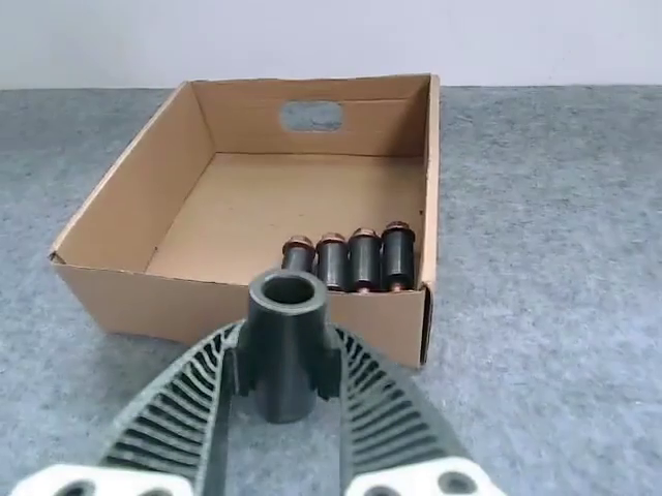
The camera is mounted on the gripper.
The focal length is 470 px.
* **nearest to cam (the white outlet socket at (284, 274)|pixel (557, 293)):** can't see any white outlet socket
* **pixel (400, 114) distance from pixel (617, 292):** 17.6 cm
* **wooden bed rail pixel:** not visible
